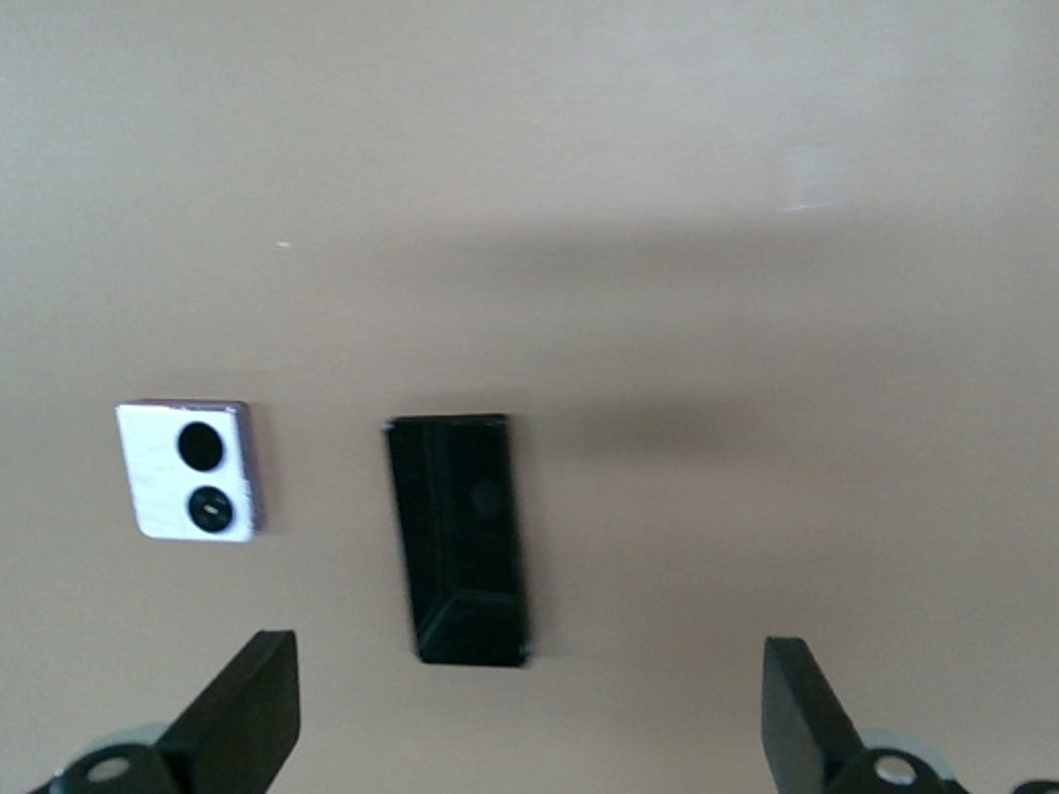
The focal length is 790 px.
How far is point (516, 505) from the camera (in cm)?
45.3
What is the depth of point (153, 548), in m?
0.50
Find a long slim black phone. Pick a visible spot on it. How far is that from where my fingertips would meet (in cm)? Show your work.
Where the fingertips would meet: pixel (533, 653), depth: about 16.4 cm
Long slim black phone: pixel (459, 536), depth: about 45.6 cm
Ahead = object depth - fingertip depth = 45.6 - 16.4 = 29.2 cm
Right of the fingertips: about -6.1 cm
Down from the fingertips: about 4.3 cm
Distance = sqrt(ahead^2 + right^2 + down^2) = sqrt(29.2^2 + (-6.1)^2 + 4.3^2) = 30.1 cm
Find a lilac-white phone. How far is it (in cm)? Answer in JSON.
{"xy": [190, 469], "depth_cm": 46.5}
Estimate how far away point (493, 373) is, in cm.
43.9
